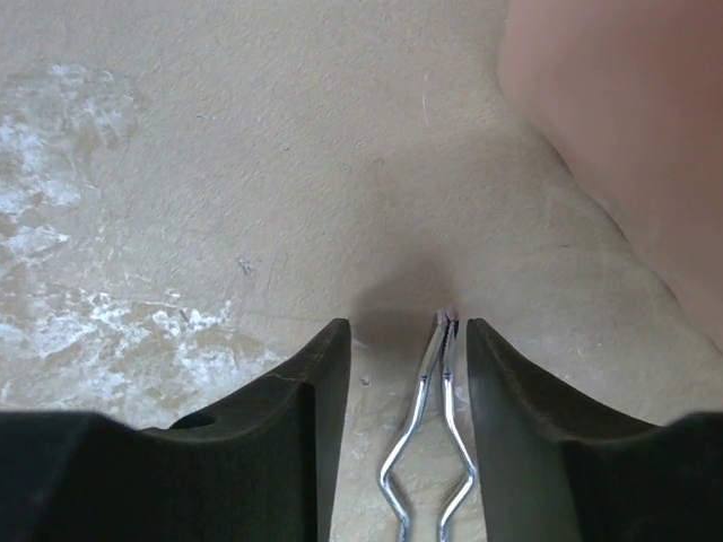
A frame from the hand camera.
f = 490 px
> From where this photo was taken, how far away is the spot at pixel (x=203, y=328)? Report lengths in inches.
6.4 in.
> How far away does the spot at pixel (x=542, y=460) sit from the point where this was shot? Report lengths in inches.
2.3 in.
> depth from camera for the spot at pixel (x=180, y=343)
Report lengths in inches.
6.4 in.
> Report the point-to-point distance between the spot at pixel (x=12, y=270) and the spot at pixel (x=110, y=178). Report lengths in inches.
1.6 in.
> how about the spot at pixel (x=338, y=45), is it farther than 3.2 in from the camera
Yes.
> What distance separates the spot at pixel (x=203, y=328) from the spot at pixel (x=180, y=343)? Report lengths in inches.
0.4 in.
